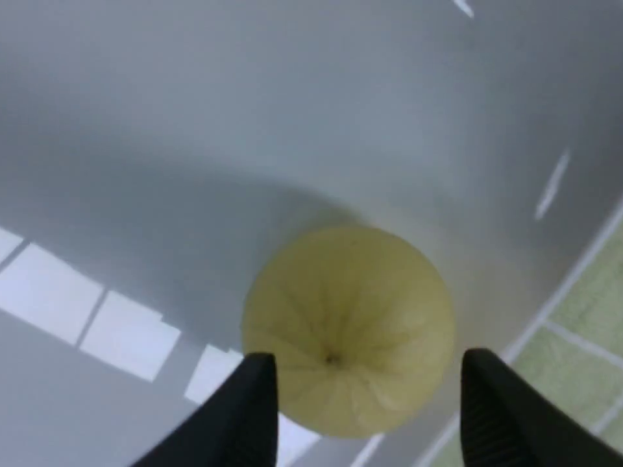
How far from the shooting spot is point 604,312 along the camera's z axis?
0.17 meters

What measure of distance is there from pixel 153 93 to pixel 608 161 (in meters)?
0.12

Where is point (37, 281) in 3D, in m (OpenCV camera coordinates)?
(-0.078, 0.014, 0.173)

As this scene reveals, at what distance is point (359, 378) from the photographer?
0.13 m

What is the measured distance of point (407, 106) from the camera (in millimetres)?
144

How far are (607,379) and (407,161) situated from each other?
0.315ft

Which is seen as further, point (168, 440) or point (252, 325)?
point (252, 325)

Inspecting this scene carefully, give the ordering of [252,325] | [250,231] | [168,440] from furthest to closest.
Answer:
[250,231] → [252,325] → [168,440]

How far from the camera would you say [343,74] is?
14.3 cm

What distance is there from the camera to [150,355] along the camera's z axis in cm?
17.9

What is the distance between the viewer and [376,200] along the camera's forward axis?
0.510ft

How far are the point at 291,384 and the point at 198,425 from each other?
1.97 inches

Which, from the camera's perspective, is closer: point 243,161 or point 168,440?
point 168,440

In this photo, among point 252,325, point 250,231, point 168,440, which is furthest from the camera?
point 250,231

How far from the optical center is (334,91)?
0.14 meters

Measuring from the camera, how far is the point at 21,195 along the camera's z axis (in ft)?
0.54

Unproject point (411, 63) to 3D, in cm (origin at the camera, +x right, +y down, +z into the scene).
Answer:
(2.4, -4.0, 13.9)

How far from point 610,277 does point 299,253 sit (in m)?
0.09

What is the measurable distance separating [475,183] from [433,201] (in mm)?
12

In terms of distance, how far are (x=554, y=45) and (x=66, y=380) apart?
0.17 meters

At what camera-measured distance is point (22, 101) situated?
0.15 meters

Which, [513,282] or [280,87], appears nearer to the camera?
[280,87]

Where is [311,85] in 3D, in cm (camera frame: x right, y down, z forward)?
(0.0, -3.6, 14.5)
